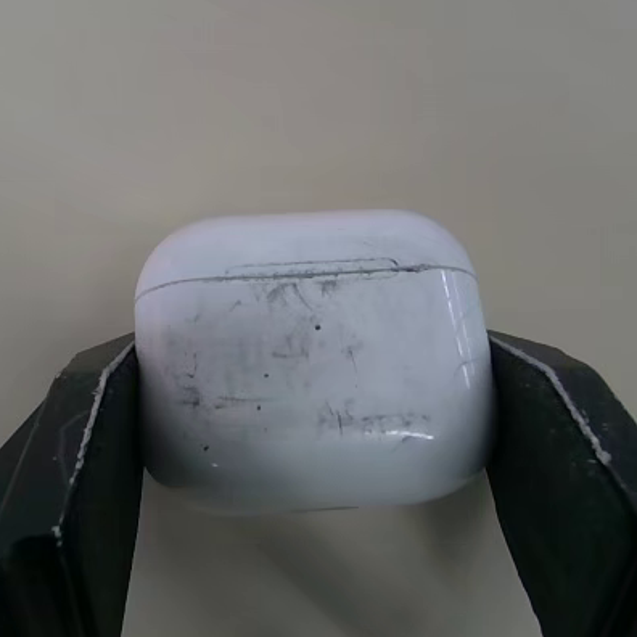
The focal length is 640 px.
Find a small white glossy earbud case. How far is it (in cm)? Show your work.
Location: (312, 345)
Opposite edges: (141, 371), (488, 350)
Apparent size = sqrt((488 - 141)^2 + (371 - 350)^2) = 348 px
True size ≈ 4.5 cm
Depth = focal length * true size / apparent size = 640 * 4.5 / 348 = 8.3 cm
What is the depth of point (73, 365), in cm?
8.0
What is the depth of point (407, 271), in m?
0.082
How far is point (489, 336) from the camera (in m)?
0.087
